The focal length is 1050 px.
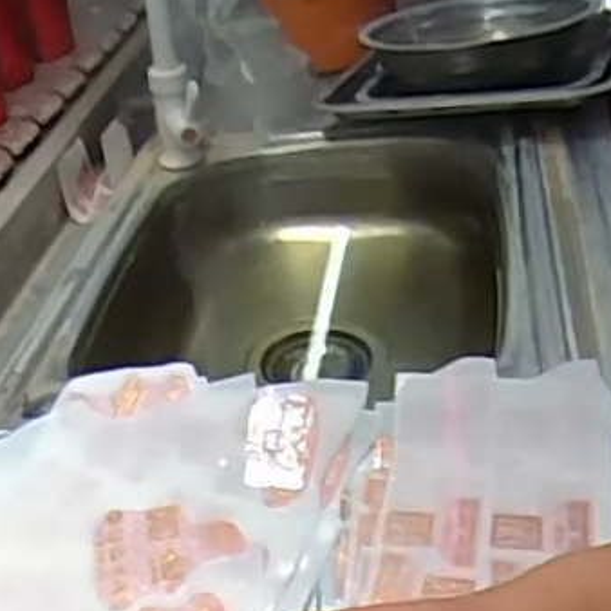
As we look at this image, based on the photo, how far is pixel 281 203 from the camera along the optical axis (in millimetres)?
1015

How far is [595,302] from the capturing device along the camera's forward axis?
681 millimetres

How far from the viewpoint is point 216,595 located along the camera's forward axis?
497 mm

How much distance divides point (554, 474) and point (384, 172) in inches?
19.47

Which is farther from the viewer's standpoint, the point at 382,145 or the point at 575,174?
the point at 382,145

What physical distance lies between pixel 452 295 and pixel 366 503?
395mm

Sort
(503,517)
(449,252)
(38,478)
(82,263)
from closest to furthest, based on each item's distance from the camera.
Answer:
(503,517) < (38,478) < (82,263) < (449,252)

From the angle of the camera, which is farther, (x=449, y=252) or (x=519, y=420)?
(x=449, y=252)

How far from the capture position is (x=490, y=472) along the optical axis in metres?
0.548

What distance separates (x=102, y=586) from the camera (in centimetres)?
50.8

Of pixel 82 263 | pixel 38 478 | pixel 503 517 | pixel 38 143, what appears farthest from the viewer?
pixel 38 143

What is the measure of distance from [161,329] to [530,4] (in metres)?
0.480

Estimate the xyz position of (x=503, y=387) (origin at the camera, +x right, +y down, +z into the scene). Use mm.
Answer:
(101, 43, 571)

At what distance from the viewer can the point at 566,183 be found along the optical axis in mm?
840

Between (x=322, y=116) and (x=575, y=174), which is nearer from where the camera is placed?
(x=575, y=174)

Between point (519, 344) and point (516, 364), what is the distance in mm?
18

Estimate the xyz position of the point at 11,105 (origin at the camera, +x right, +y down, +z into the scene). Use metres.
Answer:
(-0.315, -0.216, 1.104)

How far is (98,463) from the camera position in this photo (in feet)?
1.897

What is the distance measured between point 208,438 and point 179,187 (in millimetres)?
412

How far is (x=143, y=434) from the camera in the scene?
0.590 meters

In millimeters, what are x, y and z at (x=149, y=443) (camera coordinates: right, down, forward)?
(-88, 78, 585)

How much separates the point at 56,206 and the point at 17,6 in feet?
0.980

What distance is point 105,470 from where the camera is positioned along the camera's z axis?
1.883 feet
